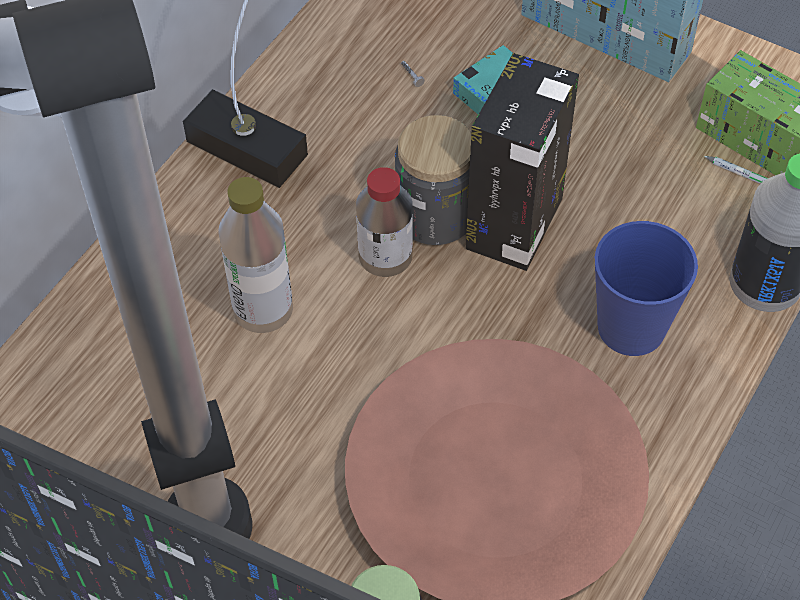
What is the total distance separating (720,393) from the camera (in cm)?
134.8

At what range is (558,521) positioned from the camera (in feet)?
4.179

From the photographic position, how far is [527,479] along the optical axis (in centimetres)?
129.7

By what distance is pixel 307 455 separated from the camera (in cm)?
131.6

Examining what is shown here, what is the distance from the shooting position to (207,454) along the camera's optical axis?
3.698ft

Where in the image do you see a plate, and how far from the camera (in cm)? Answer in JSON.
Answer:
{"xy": [497, 472], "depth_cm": 130.1}

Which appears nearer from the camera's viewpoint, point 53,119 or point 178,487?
point 178,487

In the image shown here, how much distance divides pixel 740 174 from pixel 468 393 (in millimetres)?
380

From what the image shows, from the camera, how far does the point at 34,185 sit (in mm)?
1564

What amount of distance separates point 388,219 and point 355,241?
0.101m

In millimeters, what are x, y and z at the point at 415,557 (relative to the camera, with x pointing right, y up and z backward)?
(13, -217, -1244)

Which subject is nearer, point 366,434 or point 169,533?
point 169,533

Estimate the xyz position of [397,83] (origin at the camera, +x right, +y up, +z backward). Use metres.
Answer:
(-0.003, 0.230, -1.564)

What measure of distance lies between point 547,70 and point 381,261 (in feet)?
0.786

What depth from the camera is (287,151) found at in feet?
4.811

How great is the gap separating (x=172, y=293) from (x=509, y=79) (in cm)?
48.5

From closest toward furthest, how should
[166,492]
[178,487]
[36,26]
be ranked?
[36,26], [178,487], [166,492]

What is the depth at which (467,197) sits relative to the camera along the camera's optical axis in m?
1.397
